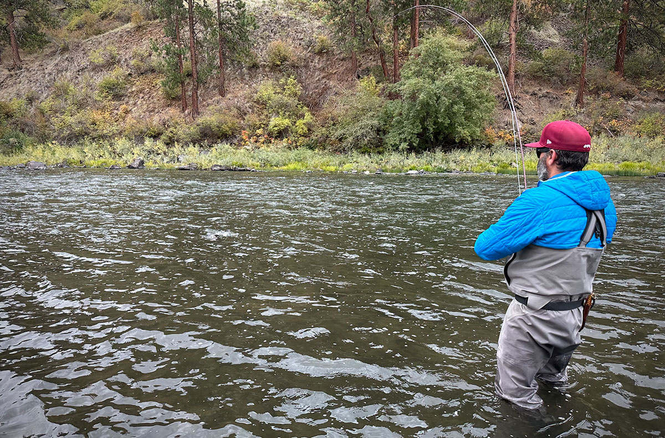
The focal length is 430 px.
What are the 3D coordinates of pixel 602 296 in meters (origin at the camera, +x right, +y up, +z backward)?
(3.52, -1.01, -5.58)

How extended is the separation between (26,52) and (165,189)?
45611mm

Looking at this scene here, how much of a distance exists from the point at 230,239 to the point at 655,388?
7.08 metres

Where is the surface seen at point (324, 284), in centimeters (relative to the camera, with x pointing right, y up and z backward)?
(-11, -92, -607)

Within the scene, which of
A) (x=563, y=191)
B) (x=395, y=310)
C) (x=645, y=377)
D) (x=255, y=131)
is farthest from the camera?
(x=255, y=131)

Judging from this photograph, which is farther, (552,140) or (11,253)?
(11,253)

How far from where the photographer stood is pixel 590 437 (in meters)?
2.92

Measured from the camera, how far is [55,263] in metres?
6.97

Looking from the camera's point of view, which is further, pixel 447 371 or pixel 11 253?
pixel 11 253

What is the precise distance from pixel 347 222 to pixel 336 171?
15.1 meters

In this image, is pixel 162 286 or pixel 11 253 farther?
pixel 11 253

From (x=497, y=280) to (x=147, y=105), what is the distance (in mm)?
41076

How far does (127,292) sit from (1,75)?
175 ft

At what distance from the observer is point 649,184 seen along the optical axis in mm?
17062

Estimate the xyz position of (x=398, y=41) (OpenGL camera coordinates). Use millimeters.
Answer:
(5461, 14645, -35375)

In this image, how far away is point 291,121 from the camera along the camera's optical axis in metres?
35.7

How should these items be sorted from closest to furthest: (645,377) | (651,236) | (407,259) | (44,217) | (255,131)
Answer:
1. (645,377)
2. (407,259)
3. (651,236)
4. (44,217)
5. (255,131)

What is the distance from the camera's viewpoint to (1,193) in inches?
616

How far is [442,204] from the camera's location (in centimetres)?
1284

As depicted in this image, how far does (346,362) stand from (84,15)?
5988 cm

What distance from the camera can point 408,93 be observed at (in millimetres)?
27031

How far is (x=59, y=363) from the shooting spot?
3928 mm

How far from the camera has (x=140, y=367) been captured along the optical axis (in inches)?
152
